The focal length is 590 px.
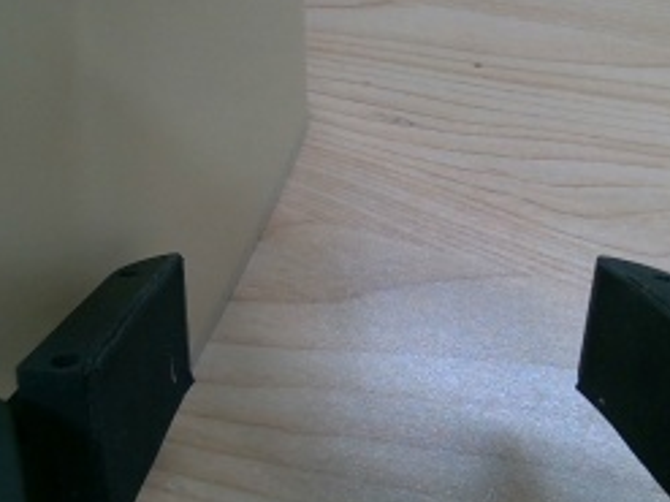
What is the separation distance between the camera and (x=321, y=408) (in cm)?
12.7

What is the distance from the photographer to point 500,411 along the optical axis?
0.410 feet

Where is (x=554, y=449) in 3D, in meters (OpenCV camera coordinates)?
(0.045, 0.041, 0.120)

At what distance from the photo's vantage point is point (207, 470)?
4.75 inches

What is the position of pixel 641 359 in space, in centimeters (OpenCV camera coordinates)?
(4.3, 1.5, 8.3)

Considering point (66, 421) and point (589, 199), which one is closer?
point (66, 421)

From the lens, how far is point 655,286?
8.4 cm

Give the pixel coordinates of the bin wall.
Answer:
[14,131]

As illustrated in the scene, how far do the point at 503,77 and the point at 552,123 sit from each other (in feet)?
0.075

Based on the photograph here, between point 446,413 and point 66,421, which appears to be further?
point 446,413

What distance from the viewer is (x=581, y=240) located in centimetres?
14.8

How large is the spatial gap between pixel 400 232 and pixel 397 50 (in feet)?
0.234

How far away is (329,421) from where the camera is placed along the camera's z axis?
0.125 m

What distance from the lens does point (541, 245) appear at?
0.484 ft

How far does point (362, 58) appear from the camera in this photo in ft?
0.618

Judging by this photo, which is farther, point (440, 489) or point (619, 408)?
point (440, 489)

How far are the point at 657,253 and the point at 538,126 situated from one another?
4.9cm

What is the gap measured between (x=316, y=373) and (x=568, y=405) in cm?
5.4
